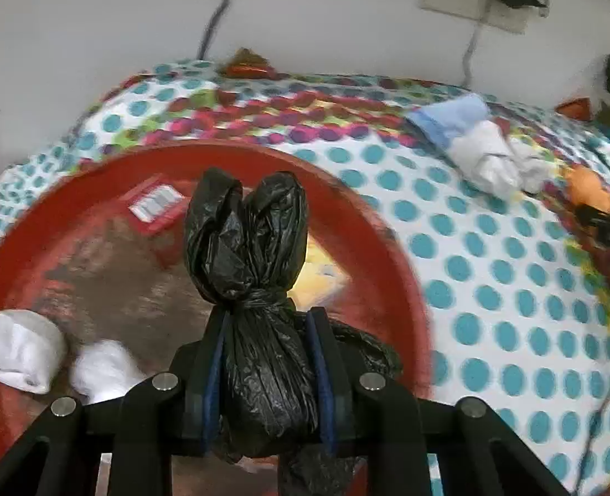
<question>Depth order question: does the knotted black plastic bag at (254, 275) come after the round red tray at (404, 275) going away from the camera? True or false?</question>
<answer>False.</answer>
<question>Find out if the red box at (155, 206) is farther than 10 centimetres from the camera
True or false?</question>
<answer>True.</answer>
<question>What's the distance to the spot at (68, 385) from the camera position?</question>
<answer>17.7 centimetres.</answer>
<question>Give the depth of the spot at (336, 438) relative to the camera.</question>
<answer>6.7 centimetres.</answer>
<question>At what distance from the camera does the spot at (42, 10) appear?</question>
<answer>29.5 centimetres.</answer>
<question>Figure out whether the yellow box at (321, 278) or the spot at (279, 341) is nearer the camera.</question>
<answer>The spot at (279, 341).</answer>
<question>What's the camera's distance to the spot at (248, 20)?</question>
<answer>37.1 centimetres.</answer>
